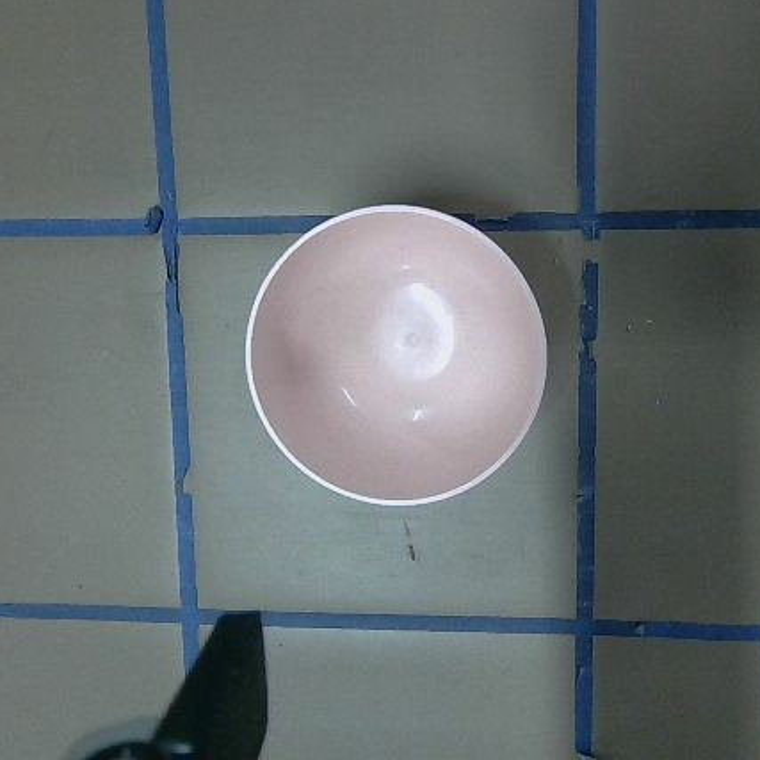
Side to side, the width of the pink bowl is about 15 cm.
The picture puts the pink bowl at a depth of 47 cm.
